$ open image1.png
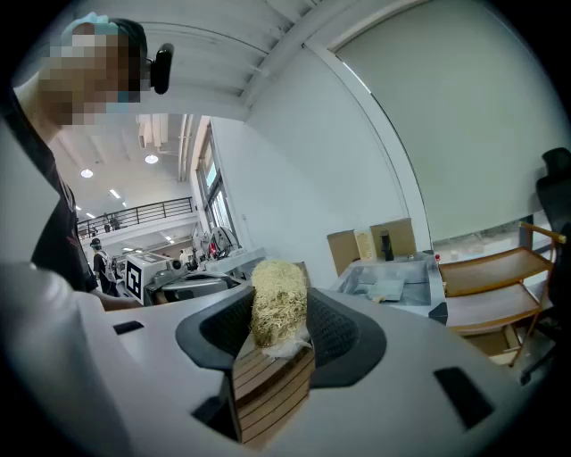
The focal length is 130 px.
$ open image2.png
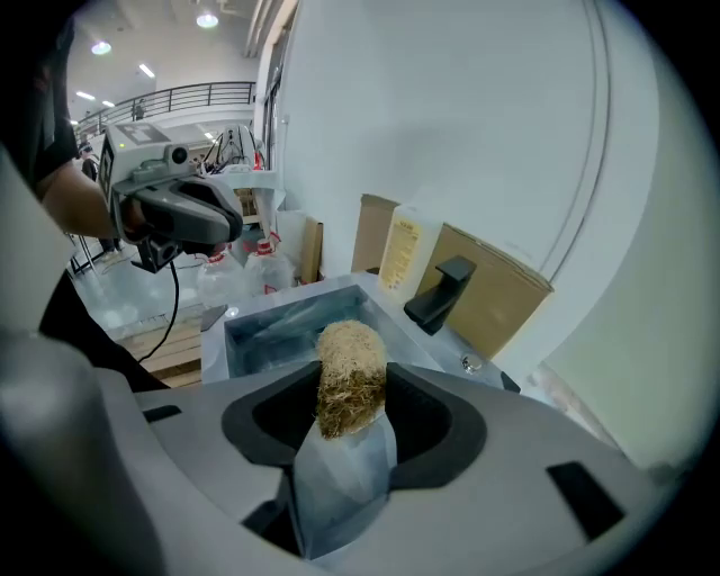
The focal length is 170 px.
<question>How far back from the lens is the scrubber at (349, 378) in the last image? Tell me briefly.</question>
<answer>About 3.7in.</answer>
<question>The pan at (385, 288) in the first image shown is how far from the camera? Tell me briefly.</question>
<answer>Depth: 24.0in.</answer>
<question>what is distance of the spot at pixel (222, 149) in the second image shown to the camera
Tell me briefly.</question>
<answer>Depth: 35.9in.</answer>
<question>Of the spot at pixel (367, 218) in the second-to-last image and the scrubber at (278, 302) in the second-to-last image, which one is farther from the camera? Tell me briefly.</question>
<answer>The spot at pixel (367, 218) in the second-to-last image is the more distant one.</answer>
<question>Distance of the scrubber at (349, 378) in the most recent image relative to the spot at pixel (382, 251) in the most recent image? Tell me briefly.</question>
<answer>20.8in or so.</answer>
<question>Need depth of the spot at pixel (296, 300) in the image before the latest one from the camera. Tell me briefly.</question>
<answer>I'd estimate 4.0in.</answer>
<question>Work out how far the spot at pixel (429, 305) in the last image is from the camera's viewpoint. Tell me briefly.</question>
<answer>The camera is 10.0in from the spot at pixel (429, 305) in the last image.</answer>
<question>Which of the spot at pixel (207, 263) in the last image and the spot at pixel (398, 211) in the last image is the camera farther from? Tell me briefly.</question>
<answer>Probably the spot at pixel (207, 263) in the last image.</answer>
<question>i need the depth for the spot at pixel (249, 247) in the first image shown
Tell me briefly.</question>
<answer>Somewhere near 87.2in.</answer>
